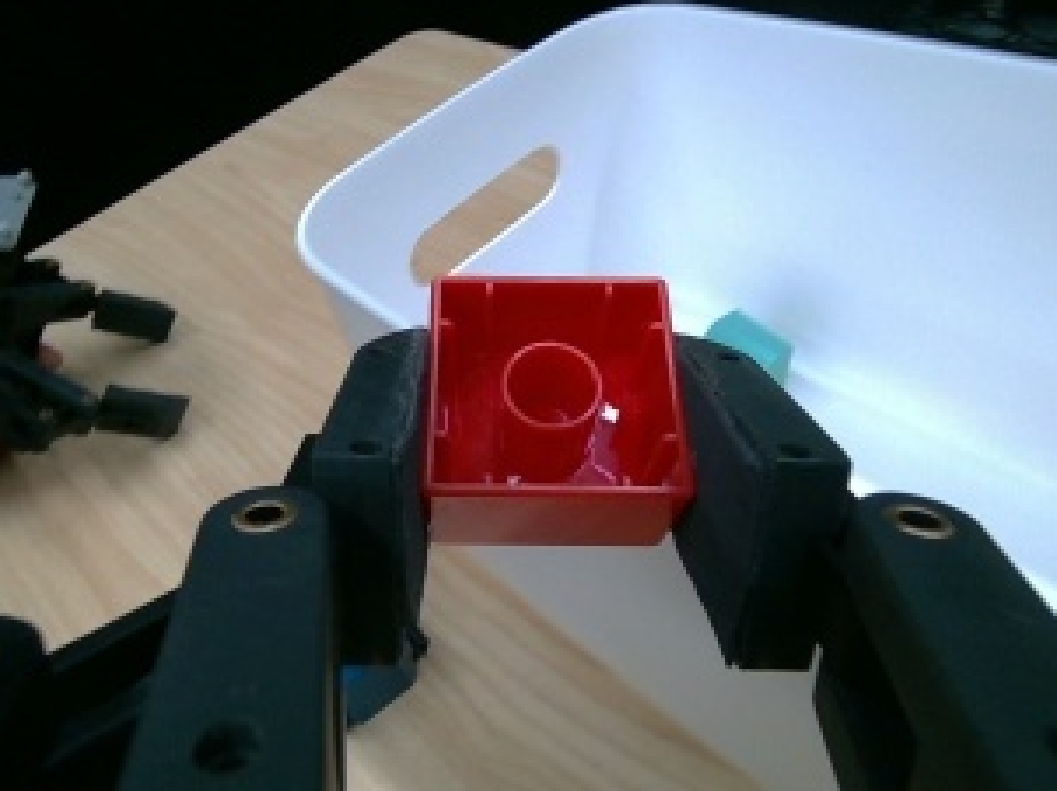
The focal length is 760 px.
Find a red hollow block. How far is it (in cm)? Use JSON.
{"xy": [554, 446], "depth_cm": 9.6}
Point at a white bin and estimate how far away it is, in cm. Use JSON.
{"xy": [943, 204], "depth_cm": 25.6}
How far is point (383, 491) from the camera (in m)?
0.075
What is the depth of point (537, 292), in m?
0.108
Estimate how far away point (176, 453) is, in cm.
37.3
